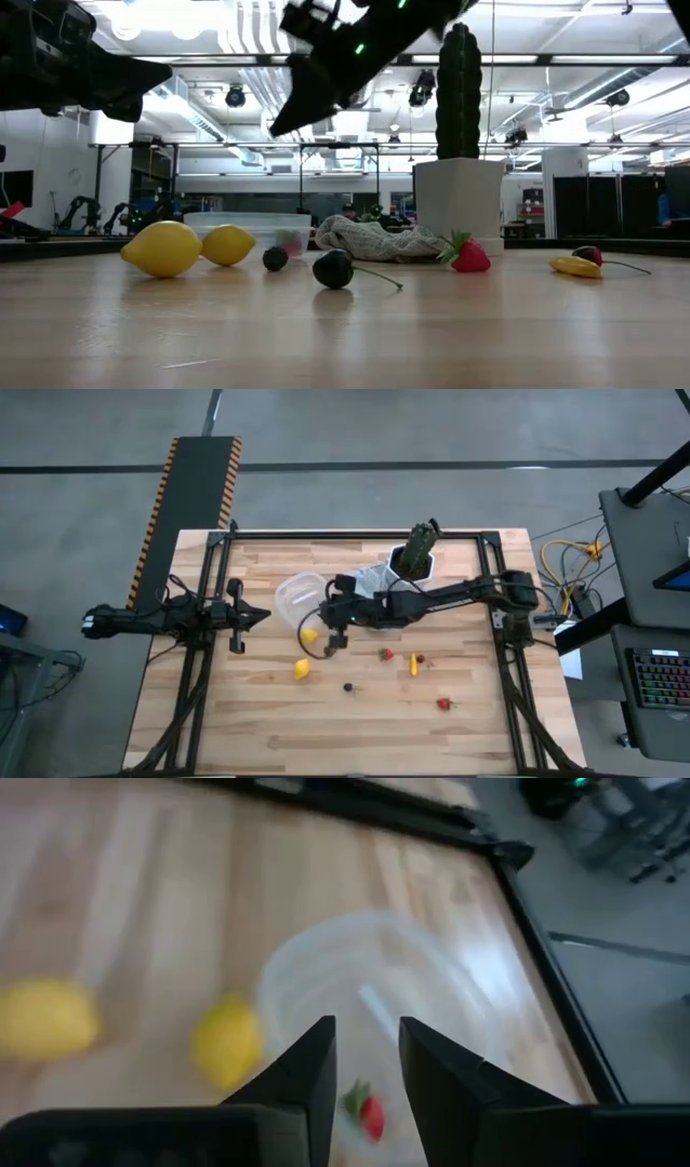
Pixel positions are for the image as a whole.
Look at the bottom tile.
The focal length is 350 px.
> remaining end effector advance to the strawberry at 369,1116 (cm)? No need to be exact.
8cm.
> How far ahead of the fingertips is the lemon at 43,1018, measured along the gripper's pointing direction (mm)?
62mm.
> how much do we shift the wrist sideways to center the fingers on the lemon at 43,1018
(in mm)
164mm to the left.
